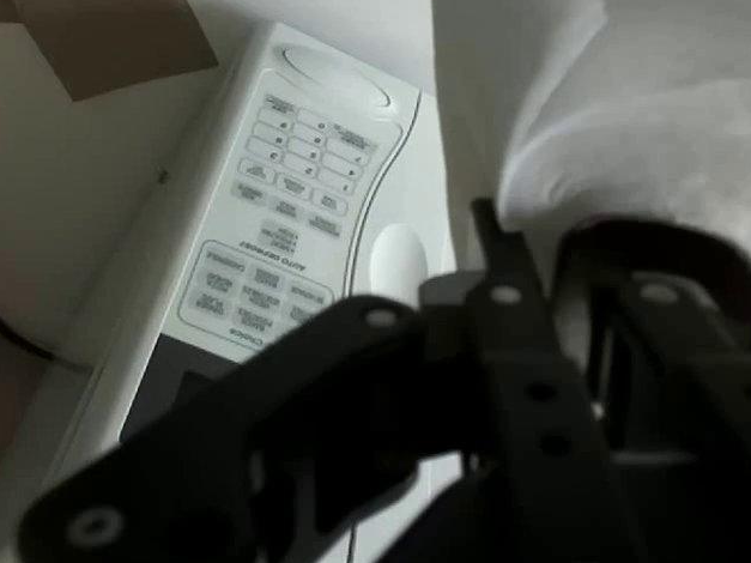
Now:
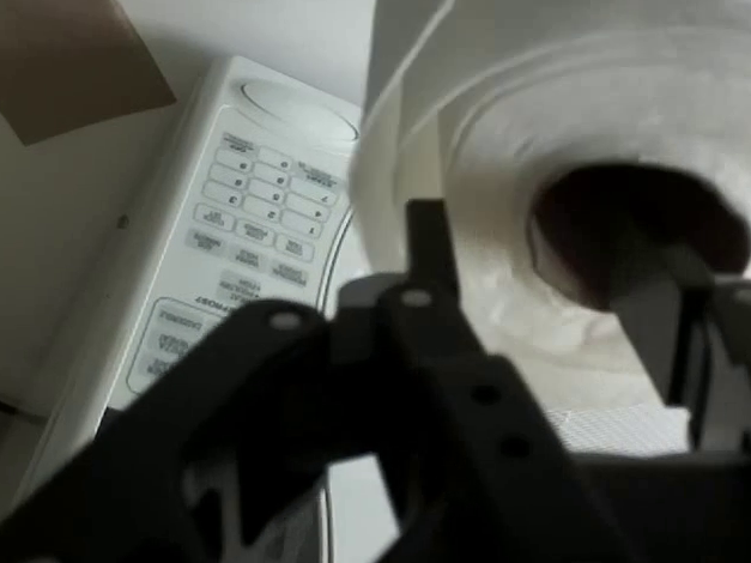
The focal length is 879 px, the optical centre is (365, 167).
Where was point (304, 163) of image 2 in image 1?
[340, 125]
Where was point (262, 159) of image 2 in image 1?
[301, 120]
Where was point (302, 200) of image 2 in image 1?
[337, 159]
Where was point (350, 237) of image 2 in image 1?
[380, 195]
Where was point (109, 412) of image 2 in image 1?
[162, 337]
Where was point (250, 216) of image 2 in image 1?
[289, 171]
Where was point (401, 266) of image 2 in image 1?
moved
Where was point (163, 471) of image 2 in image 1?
on the gripper
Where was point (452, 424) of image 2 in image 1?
on the gripper
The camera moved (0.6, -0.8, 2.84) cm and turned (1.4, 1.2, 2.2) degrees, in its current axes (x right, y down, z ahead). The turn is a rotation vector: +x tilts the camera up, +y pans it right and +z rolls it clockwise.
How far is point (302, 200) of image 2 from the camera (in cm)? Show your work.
Match in image 1: (337, 159)
Lens distortion: small
Corrected for the turn = (337, 159) rotated by (-1.4, -1.2, -2.2) degrees = (319, 182)
Disparity in y = 182 - 200 = -18 px
Pixels from centre = 182 - 167 = 15 px
Depth = (focal length · move down - pixels from centre · move ahead) / disparity = (879 · (-0.8) - 15 · 2.84) / (-18) = (-703.2 - 42.6) / (-18) = -745.8 / (-18) = 41.4 cm
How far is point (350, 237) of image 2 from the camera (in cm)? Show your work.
Match in image 1: (380, 195)
Lens distortion: small
Corrected for the turn = (380, 195) rotated by (-1.4, -1.2, -2.2) degrees = (363, 216)
Disparity in y = 216 - 237 = -21 px
Pixels from centre = 216 - 167 = 49 px
Depth = (focal length · move down - pixels from centre · move ahead) / disparity = (879 · (-0.8) - 49 · 2.84) / (-21) = (-703.2 - 139.16) / (-21) = -842.36 / (-21) = 40.1 cm
